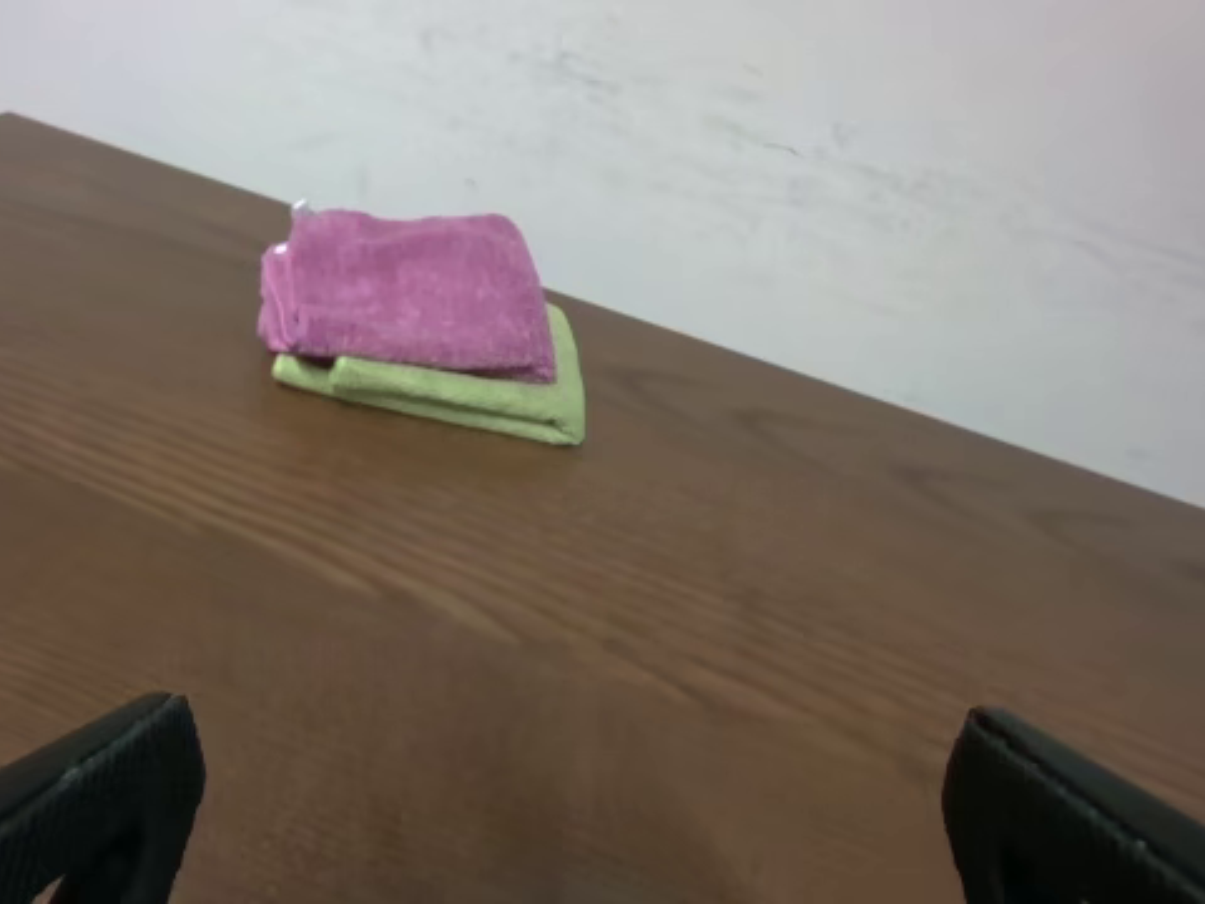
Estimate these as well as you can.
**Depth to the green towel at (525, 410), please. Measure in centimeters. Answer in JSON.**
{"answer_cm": 44.1}

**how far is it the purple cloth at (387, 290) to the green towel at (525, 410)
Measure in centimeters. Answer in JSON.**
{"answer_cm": 9.9}

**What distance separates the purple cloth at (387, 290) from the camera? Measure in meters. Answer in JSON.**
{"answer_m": 0.440}

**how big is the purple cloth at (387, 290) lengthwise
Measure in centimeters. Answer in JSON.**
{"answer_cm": 15.5}

